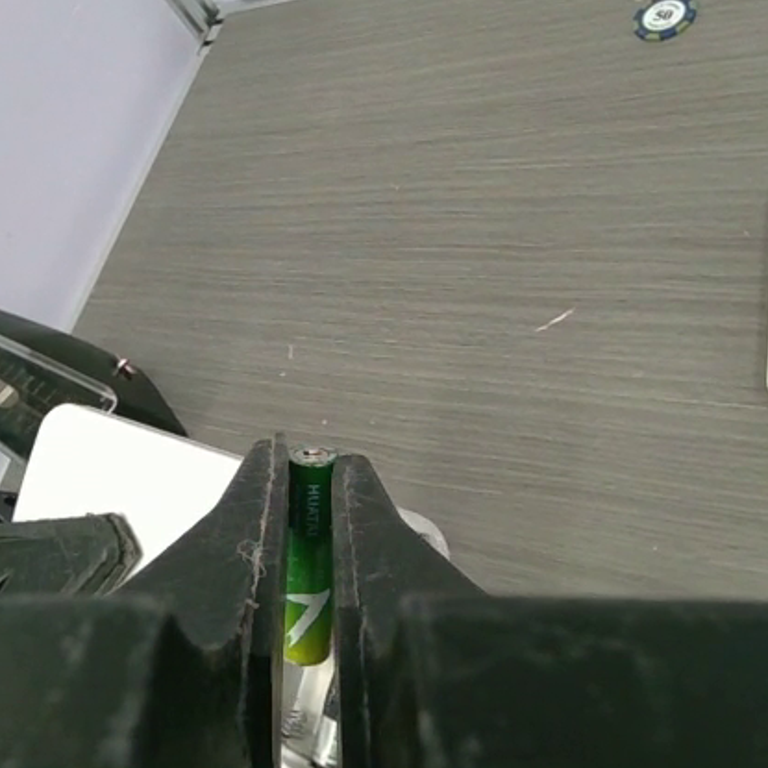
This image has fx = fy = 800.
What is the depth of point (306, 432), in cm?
53.2
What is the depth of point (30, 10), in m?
0.715
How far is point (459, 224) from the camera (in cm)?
54.5
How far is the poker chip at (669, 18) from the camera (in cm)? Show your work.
Real size ≈ 3.8 cm
Endpoints: (635, 18), (694, 18)
Size in pixels = 694 - 635 = 59 px
Depth = focal length × real size / size in pixels = 800 × 3.8 / 59 = 51.5 cm
